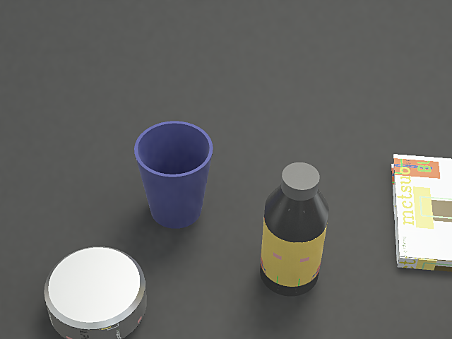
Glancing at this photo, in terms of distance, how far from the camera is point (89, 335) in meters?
0.684

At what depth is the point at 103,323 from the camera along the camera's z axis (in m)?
0.679

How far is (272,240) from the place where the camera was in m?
0.697

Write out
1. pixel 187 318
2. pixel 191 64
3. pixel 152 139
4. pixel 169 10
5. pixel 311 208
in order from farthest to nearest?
pixel 169 10 → pixel 191 64 → pixel 152 139 → pixel 187 318 → pixel 311 208

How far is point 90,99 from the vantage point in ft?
2.997

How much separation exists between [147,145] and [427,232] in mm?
272

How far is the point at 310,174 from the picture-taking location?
66.7 centimetres

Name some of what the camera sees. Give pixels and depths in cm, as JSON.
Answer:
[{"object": "bottle", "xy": [294, 232], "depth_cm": 67.6}, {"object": "can", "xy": [96, 294], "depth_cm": 69.6}]

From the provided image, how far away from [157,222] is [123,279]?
0.329 ft

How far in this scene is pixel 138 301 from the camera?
0.696m

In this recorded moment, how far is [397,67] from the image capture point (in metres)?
0.960

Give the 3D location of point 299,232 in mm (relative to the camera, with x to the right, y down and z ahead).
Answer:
(60, 51, 676)

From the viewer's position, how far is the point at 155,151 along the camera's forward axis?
0.782 m

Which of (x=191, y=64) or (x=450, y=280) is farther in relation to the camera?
(x=191, y=64)

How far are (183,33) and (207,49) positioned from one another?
4.3 cm

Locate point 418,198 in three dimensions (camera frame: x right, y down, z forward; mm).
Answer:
(185, 28, 802)

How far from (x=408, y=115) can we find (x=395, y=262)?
0.203 meters
